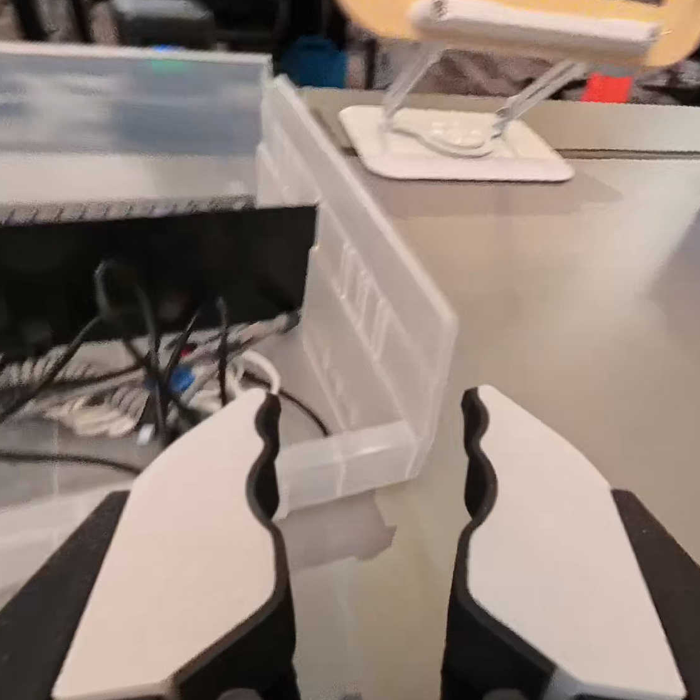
The estimated depth of point x=535, y=442 from the camera is 3.9 inches.
When point x=564, y=275 and point x=182, y=45 are compared by camera distance, the farther is point x=182, y=45.
The camera sees point x=201, y=150 at a depth of 15.4 inches.
Between point x=182, y=45 and point x=26, y=248, the distance is 12.7 inches.
The image puts point x=26, y=248 at a depth of 10.0 inches.
The estimated distance from point x=535, y=442 to point x=436, y=255 is 13.1 inches.
The depth of point x=436, y=255 is 16.4 inches.
In camera coordinates, point x=261, y=463 has a depth of 3.8 inches.
